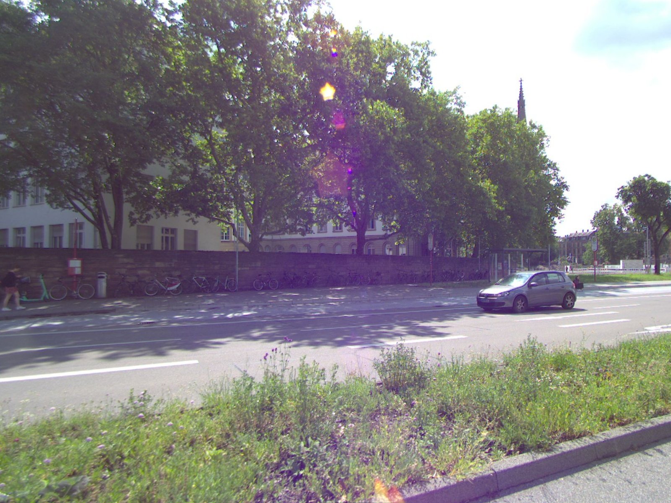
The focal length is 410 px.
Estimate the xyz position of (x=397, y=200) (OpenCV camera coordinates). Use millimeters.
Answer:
(4221, -3310, 27767)

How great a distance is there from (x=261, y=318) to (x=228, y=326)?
1.80 metres

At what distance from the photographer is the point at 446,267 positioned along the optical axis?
39155 millimetres

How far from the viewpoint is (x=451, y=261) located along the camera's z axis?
4037cm

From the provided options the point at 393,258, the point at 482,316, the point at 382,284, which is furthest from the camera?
the point at 393,258

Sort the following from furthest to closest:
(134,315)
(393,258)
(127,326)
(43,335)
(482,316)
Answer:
(393,258), (134,315), (482,316), (127,326), (43,335)

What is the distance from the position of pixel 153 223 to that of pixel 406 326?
25.3 metres

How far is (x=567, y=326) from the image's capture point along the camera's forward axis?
31.5 ft

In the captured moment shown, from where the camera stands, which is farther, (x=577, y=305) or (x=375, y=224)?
(x=375, y=224)

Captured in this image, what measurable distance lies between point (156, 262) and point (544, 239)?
166ft

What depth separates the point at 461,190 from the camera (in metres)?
28.7

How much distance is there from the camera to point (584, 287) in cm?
2582

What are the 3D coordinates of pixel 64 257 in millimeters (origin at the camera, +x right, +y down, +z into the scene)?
(-12063, 250, 19248)

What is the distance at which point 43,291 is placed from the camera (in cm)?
1823

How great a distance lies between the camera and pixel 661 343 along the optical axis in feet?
20.7

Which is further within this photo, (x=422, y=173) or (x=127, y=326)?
(x=422, y=173)

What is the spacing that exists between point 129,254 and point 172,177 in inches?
312

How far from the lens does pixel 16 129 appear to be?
15475mm

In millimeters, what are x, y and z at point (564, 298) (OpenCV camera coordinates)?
(8787, 1744, 15390)

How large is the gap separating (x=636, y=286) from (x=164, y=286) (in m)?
29.4

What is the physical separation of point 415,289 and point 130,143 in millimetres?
14956

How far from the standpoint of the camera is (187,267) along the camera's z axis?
22566 mm

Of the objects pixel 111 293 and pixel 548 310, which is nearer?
pixel 548 310
